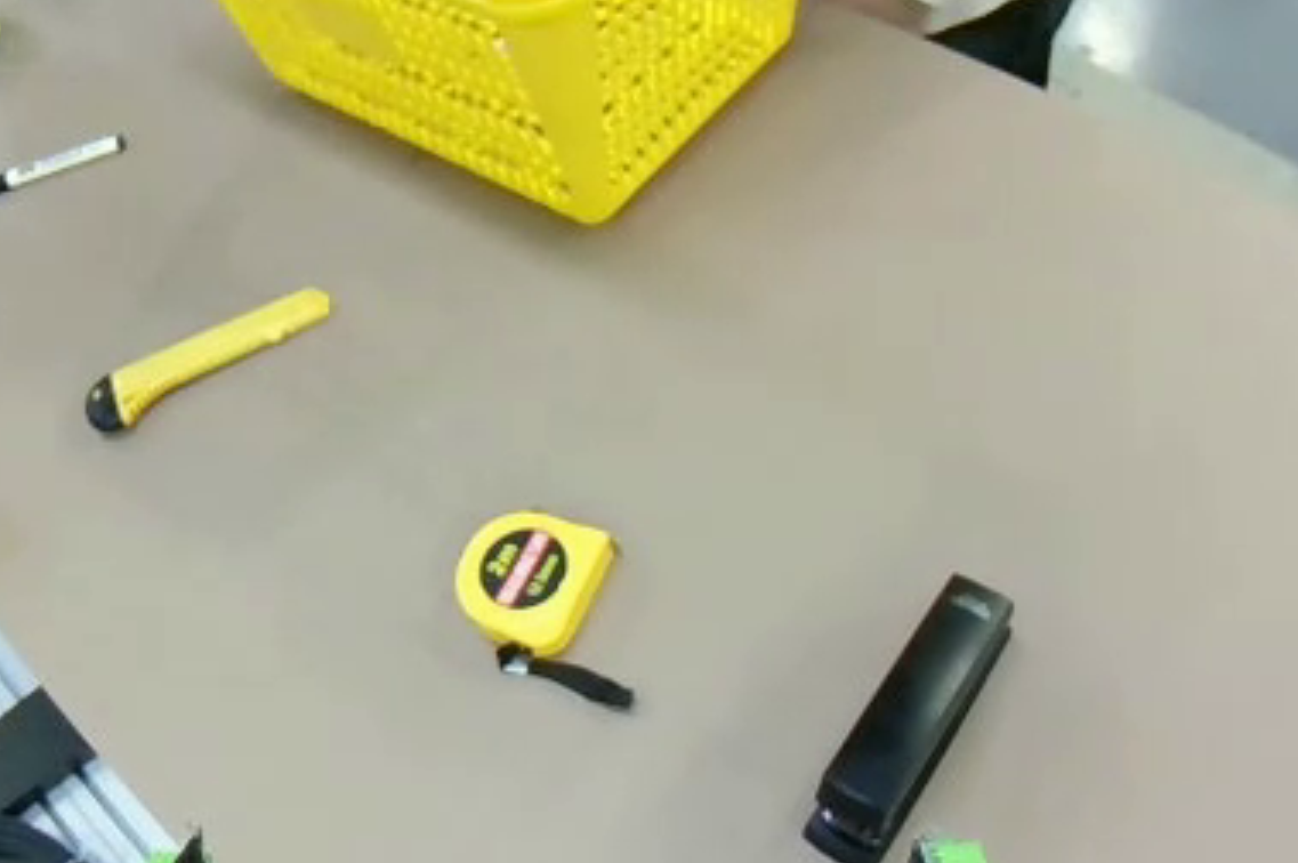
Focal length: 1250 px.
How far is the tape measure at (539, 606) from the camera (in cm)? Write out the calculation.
Physical size ≈ 7.2 cm
Edges: (530, 516), (548, 679)
Size in pixels = √((548 - 530)² + (679 - 516)²) = 164 px
Depth = focal length × physical size / size in pixels = 1250 × 7.2 / 164 = 54.9 cm
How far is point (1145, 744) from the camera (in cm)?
45.6
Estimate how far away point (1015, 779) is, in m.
0.46
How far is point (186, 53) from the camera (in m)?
0.82
